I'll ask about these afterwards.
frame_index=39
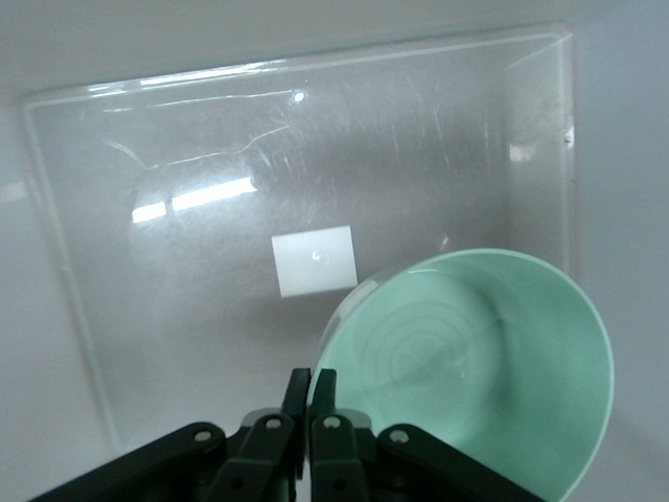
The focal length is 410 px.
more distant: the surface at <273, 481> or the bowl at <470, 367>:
the bowl at <470, 367>
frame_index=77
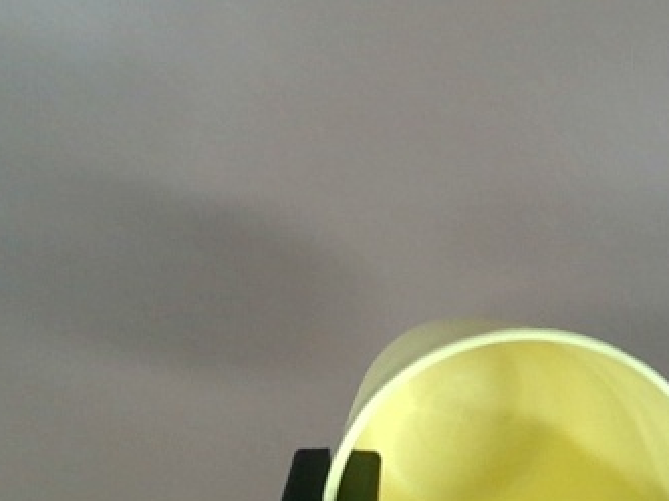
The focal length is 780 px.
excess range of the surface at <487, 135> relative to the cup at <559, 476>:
4.6 in
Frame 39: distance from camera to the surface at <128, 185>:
8.7 in
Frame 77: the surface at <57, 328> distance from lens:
13.8 in
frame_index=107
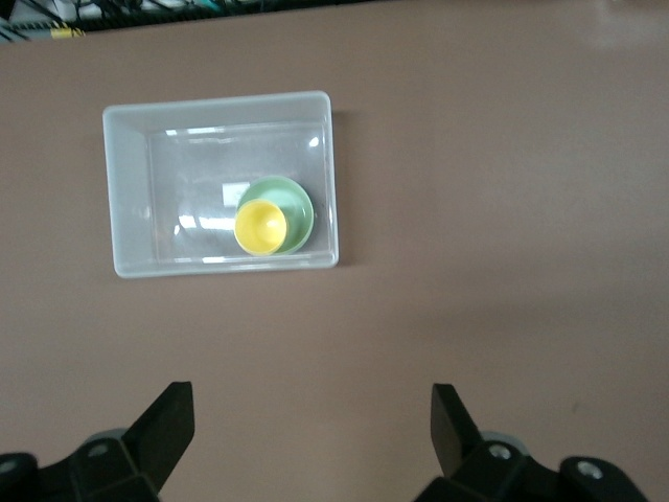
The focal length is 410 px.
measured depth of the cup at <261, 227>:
23.1 in
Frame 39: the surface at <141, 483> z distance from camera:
3.6 in
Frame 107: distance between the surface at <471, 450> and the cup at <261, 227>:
19.9 in
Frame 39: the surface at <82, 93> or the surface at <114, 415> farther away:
the surface at <114, 415>
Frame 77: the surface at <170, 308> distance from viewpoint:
13.5 in
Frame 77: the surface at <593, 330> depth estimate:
13.0 in
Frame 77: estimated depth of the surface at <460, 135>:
12.6 in
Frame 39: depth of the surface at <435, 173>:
8.9 in
